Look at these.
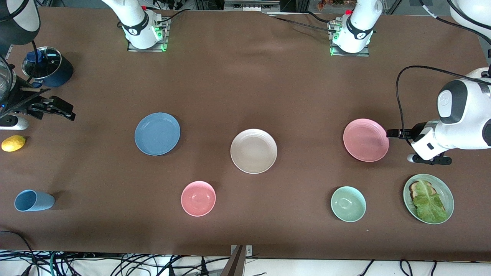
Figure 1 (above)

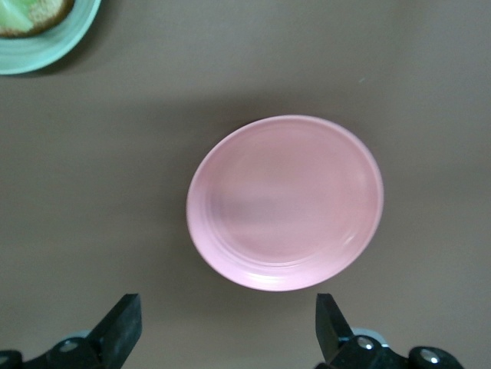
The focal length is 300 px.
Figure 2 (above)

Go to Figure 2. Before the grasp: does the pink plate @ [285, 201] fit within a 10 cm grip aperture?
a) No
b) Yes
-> a)
